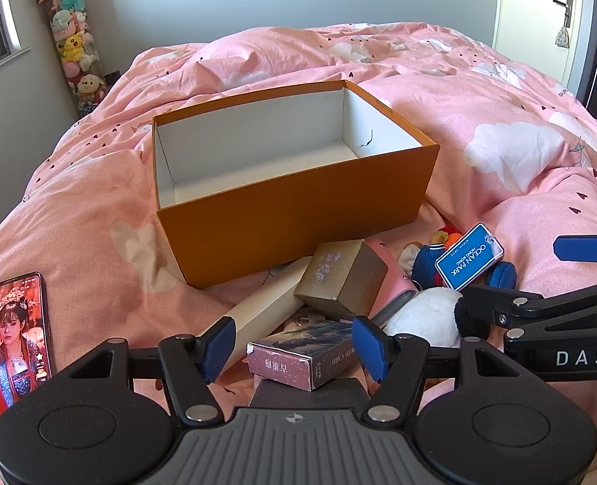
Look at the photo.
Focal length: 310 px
Give the depth of the plush-toy column at pixel 72,42 relative to the camera.
[A] 3691 millimetres
[B] 1226 millimetres
[C] 2127 millimetres
B

Give the depth of the point at 114,53 relative to the camera.
[A] 1564 millimetres
[B] 853 millimetres
A

Give the depth of the point at 529,154 relative to the camera.
[A] 303 millimetres
[B] 438 millimetres
[C] 631 millimetres
A

